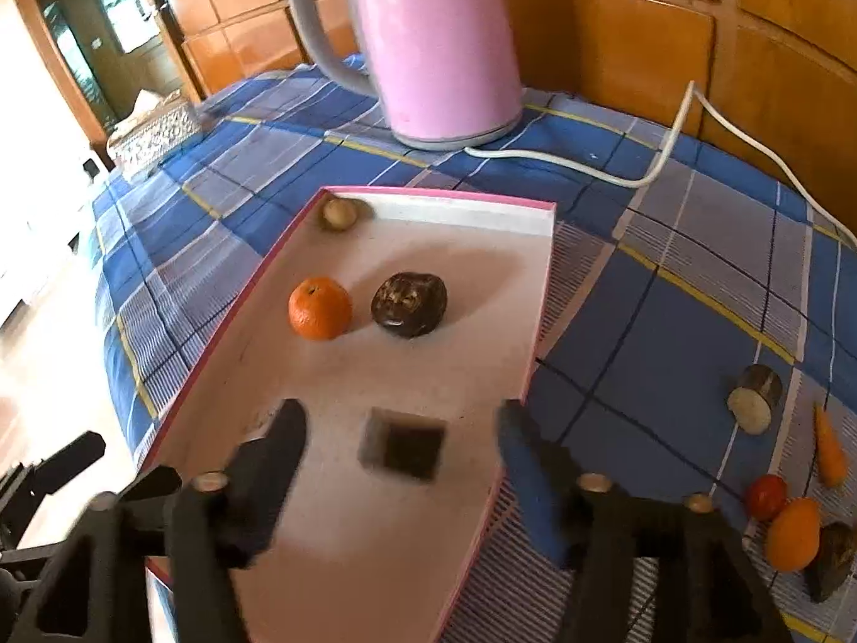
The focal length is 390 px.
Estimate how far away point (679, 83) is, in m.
0.276
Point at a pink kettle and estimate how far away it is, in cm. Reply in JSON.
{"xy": [435, 27], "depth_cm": 25.6}
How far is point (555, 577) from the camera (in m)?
0.135
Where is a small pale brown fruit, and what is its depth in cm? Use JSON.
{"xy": [340, 212], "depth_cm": 29.0}
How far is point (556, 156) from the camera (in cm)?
29.5
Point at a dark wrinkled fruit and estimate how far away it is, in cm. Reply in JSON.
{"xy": [409, 303], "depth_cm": 21.5}
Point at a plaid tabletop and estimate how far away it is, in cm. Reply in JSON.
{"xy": [629, 354], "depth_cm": 19.4}
